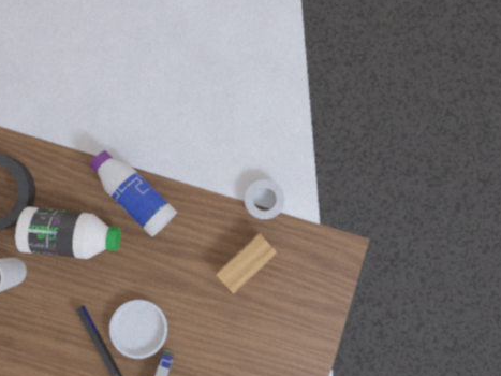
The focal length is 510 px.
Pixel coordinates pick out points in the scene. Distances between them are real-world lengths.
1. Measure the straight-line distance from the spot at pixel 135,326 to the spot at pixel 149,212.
6.4 in.
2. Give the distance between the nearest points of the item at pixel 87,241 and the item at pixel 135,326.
2.8 in.
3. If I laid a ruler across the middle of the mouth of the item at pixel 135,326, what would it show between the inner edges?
2.8 in.
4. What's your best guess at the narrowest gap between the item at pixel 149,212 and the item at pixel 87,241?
0.8 in.
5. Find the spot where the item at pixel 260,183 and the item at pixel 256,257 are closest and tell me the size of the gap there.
0.8 in.
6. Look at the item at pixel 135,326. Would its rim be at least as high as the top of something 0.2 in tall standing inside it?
Yes.
